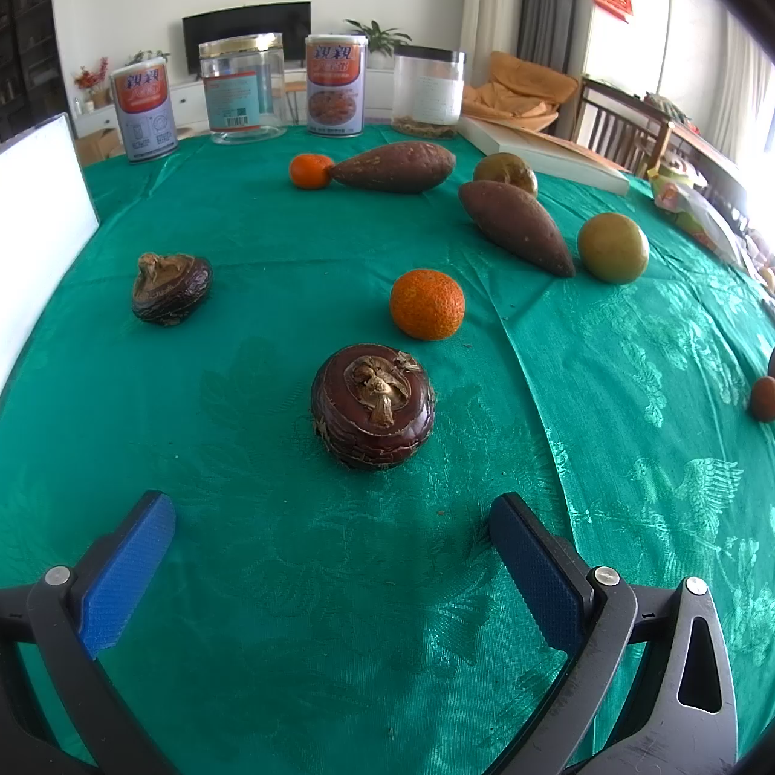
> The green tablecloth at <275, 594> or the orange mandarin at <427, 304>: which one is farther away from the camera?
The orange mandarin.
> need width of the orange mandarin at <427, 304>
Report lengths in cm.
Roughly 3.2 cm.
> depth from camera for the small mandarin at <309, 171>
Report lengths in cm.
Roughly 23.4 cm.
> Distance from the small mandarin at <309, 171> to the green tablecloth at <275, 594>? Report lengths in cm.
Roughly 25.5 cm.
